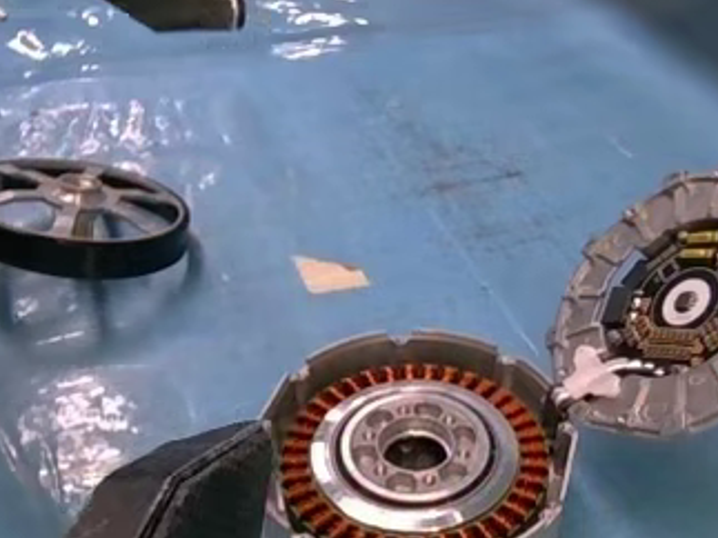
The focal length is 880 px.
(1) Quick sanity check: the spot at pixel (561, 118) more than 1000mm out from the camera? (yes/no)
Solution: No
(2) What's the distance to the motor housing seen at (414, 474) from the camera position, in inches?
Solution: 9.2in
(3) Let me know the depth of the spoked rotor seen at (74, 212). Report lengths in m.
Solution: 0.350m
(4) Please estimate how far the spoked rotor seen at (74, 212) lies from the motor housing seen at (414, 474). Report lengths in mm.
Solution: 184mm
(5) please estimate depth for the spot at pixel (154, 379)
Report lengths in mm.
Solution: 324mm
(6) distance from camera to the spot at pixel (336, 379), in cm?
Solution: 27.7cm
